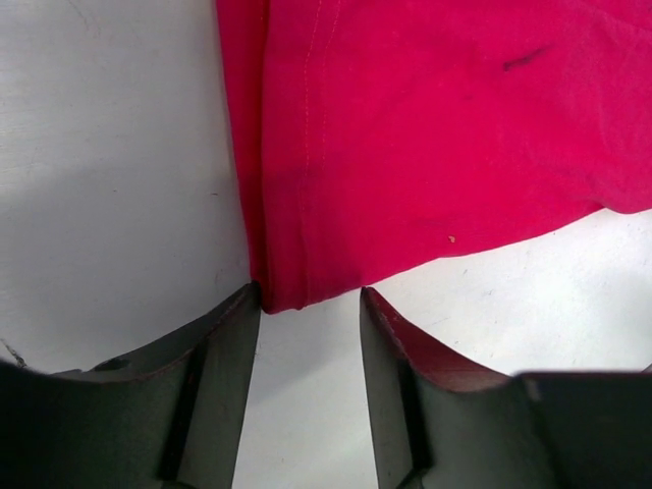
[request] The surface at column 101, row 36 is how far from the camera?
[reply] approx. 10.0 centimetres
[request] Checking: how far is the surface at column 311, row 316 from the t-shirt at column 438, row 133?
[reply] approx. 9.3 centimetres
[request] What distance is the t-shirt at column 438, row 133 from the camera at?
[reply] approx. 16.5 centimetres
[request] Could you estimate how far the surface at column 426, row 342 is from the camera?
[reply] approx. 9.1 centimetres
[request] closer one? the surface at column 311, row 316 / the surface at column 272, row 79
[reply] the surface at column 272, row 79
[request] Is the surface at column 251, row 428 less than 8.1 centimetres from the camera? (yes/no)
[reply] no
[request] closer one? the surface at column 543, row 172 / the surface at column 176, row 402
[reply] the surface at column 176, row 402
